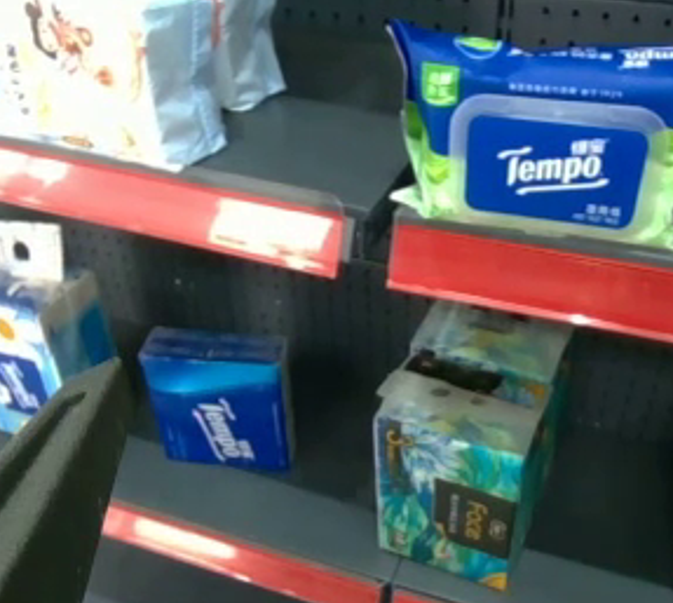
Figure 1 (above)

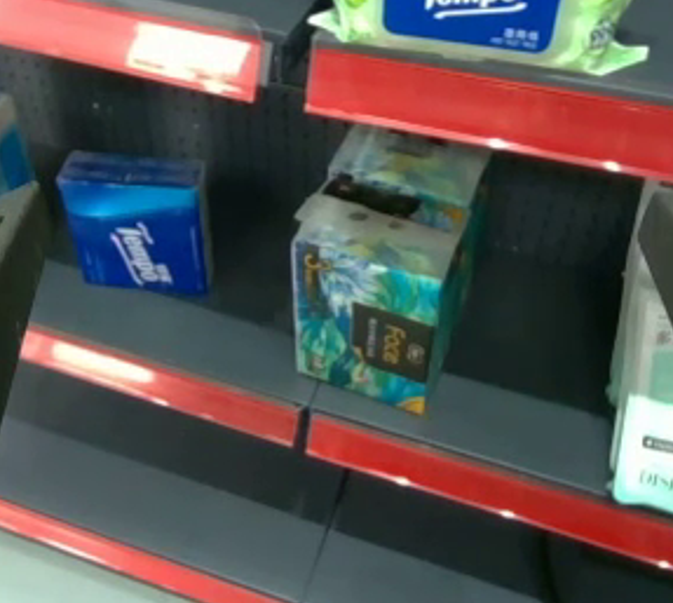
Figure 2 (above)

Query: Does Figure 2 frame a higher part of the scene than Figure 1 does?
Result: No
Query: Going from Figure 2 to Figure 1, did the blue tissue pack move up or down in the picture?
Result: Down
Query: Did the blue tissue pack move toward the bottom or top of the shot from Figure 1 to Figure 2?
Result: Top
